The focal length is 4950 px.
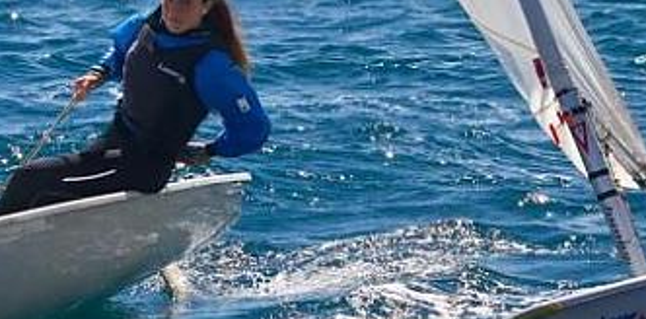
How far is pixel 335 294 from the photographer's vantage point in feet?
49.6

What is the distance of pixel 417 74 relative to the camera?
23.8 meters

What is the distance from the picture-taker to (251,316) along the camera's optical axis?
14773 mm

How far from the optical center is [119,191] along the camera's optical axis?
47.2 feet

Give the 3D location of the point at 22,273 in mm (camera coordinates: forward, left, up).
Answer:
(13808, 838, -317)

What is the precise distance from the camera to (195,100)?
46.7 ft

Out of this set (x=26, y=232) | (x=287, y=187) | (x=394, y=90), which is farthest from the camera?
(x=394, y=90)

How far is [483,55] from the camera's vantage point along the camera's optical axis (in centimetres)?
2504

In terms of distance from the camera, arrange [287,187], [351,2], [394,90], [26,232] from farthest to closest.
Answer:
[351,2]
[394,90]
[287,187]
[26,232]

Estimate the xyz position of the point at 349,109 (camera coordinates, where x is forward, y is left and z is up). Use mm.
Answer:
(21733, -115, 218)

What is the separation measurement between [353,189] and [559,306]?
685 cm

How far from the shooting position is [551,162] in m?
19.4

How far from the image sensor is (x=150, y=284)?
51.8 feet

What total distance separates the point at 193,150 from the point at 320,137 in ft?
19.9

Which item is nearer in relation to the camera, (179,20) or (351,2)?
(179,20)

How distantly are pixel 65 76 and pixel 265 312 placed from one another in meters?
9.09

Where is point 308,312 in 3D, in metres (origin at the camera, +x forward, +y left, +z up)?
(14.72, 0.04, -0.45)

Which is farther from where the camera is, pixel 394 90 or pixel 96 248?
pixel 394 90

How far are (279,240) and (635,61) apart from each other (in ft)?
24.9

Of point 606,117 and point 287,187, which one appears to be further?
point 287,187

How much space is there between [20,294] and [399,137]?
673 centimetres

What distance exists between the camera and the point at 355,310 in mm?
14676

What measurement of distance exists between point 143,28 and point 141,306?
1.20 metres
